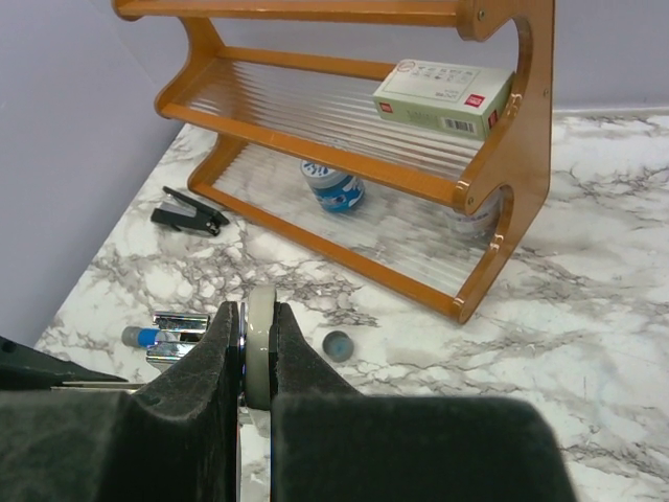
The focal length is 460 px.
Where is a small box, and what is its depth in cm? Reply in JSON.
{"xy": [440, 96], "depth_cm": 39.1}
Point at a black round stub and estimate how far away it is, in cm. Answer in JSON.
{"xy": [336, 344], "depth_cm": 51.0}
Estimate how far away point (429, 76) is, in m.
0.41
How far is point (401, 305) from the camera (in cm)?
51.0
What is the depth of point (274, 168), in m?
0.73
